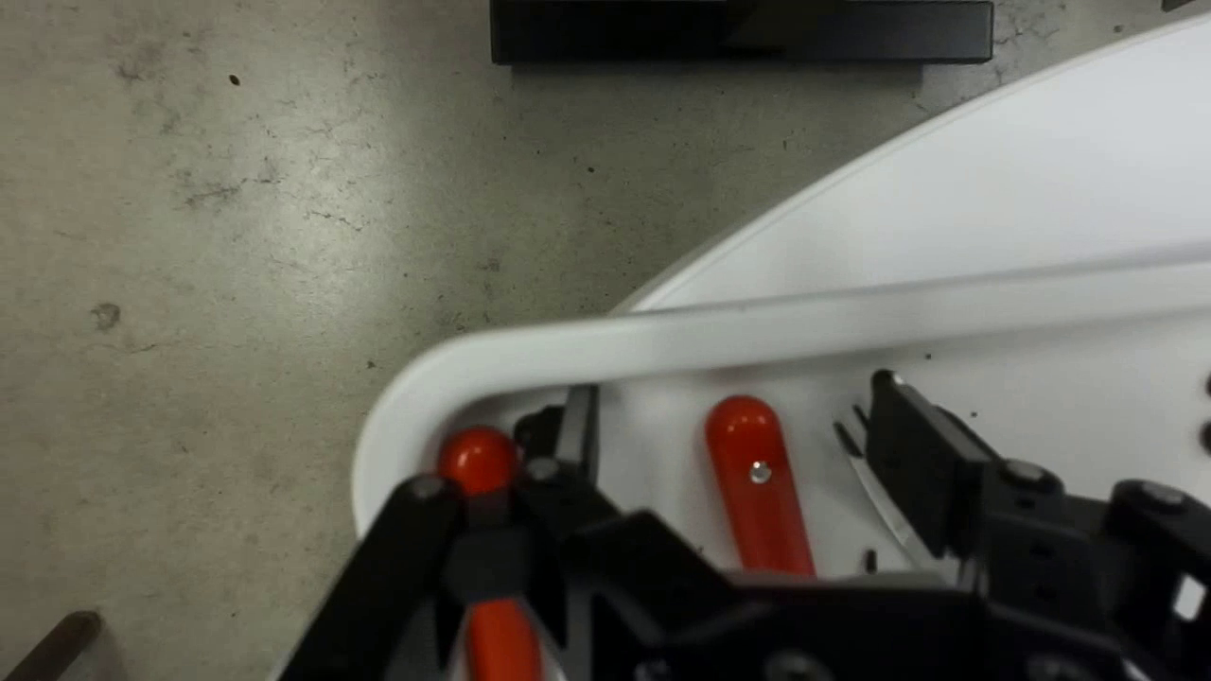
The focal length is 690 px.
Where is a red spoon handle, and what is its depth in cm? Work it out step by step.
Location: (760, 512)
Endpoints: (722, 497), (792, 481)
Apparent span = sqrt((792 - 722)**2 + (497 - 481)**2) = 72 px
True span ~ 1.6 cm
Depth = focal length * true span / apparent span = 690 * 1.6 / 72 = 15.3 cm
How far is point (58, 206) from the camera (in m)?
0.82
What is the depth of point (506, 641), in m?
0.15
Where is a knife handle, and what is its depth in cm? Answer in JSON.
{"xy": [482, 461], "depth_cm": 14.6}
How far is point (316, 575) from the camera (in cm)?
89.4
